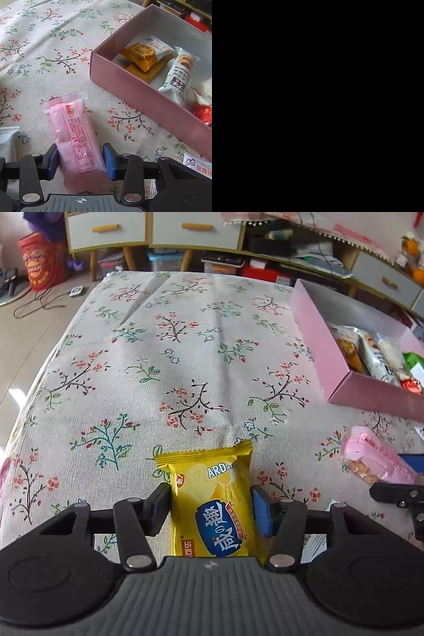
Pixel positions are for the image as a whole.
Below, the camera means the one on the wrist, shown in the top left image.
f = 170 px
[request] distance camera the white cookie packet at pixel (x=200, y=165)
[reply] 16.1 centimetres.
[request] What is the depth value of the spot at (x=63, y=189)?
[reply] 14.3 centimetres.
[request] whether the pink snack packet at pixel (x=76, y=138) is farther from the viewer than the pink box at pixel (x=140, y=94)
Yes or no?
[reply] No.
